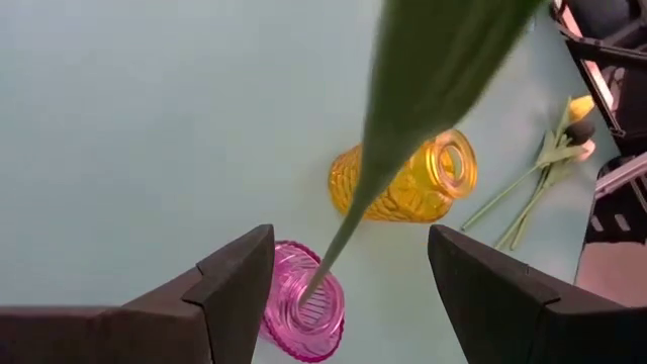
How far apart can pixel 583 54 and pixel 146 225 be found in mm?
669

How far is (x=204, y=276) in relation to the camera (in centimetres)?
6.9

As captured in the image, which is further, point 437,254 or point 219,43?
point 219,43

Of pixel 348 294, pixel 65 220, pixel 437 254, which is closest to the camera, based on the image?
pixel 437 254

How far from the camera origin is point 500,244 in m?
0.387

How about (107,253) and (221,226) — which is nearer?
(107,253)

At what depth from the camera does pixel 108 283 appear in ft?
0.608

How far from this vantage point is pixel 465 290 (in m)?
0.083

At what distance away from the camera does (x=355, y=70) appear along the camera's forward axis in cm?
31.0

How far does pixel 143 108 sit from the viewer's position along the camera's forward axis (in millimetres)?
208

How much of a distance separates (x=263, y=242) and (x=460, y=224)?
0.315 meters

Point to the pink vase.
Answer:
(301, 313)

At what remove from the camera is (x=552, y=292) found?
0.063 meters

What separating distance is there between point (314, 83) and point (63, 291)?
224mm

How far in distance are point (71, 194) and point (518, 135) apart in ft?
1.611

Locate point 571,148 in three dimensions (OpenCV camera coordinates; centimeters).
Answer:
(35.7, -5.3, 47.1)

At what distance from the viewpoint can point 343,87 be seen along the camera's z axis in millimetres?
299

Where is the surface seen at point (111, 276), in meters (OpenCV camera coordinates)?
(-0.123, 0.053, 0.187)
